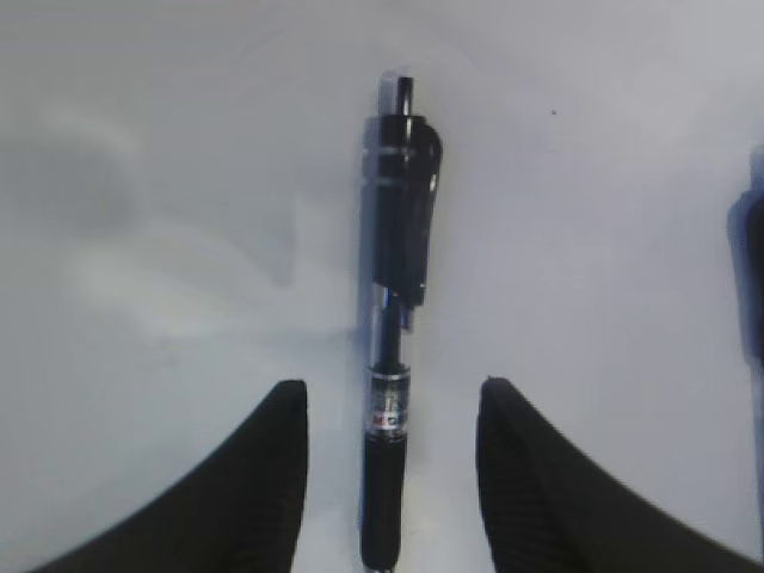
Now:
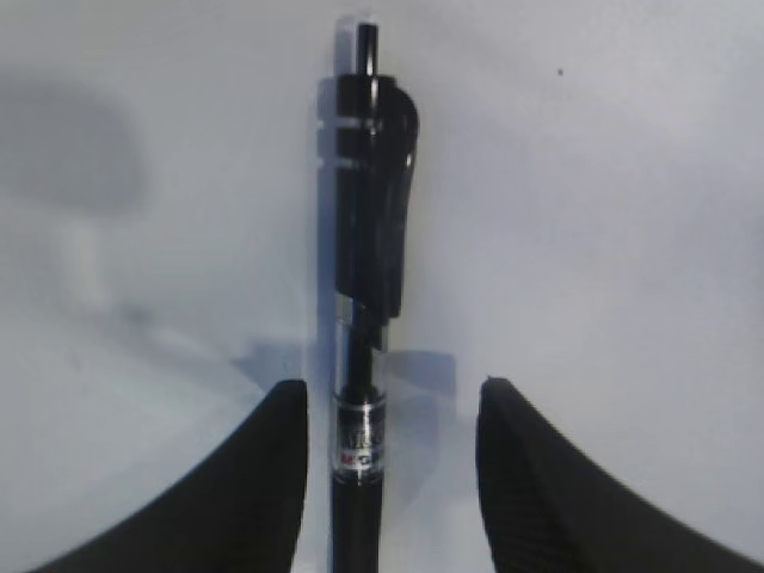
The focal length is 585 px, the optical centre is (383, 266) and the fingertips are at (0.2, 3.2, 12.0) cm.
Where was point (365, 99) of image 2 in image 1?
[402, 133]
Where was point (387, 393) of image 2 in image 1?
[412, 367]
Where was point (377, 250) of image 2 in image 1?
[407, 249]
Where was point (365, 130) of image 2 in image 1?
[401, 157]
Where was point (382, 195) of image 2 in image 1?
[412, 206]
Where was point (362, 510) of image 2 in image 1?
[389, 464]
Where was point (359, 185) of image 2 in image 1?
[395, 199]
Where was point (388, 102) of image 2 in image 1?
[419, 135]
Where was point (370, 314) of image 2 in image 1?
[400, 301]
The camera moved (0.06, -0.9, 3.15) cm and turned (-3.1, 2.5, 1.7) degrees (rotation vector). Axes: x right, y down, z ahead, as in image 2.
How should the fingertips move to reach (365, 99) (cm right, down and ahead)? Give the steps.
In image 1: (402, 133)
Lens distortion: small
With the camera's turn undone = (402, 133) rotated by (3.1, -2.5, -1.7) degrees = (372, 99)
Disparity in x = 372 - 365 = 7 px, too small to triangulate
Estimated depth ≈ 10.6 cm
Right of the camera = (x - centre x) · depth / focal length = (365 - 383) · 10.6 / 585 = -0.3 cm
Down from the camera = (y - centre y) · depth / focal length = (99 - 266) · 10.6 / 585 = -3.0 cm
Offset = (right, down, depth) - fingertips = (-0.3, -3.0, 10.6) - (0.2, 3.2, 12.0) = (-0.5, -6.2, -1.4) cm
Between the fingers? no
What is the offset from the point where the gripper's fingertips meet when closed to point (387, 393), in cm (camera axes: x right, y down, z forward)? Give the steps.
In image 1: (412, 367)
Lens distortion: small
With the camera's turn undone = (412, 367) rotated by (3.1, -2.5, -1.7) degrees = (389, 334)
Disparity in y = 334 - 393 = -59 px
Pixels from centre = 334 - 266 = 68 px
Depth = (focal length · move down - pixels from centre · move ahead) / disparity = (585 · (-0.9) - 68 · 3.15) / (-59) = (-526.5 - 214.2) / (-59) = -740.7 / (-59) = 12.6 cm
Right of the camera = (x - centre x) · depth / focal length = (387 - 383) · 12.6 / 585 = 0.1 cm
Down from the camera = (y - centre y) · depth / focal length = (393 - 266) · 12.6 / 585 = 2.7 cm
Offset = (right, down, depth) - fingertips = (0.1, 2.7, 12.6) - (0.2, 3.2, 12.0) = (-0.1, -0.5, 0.6) cm
Between the fingers? maybe
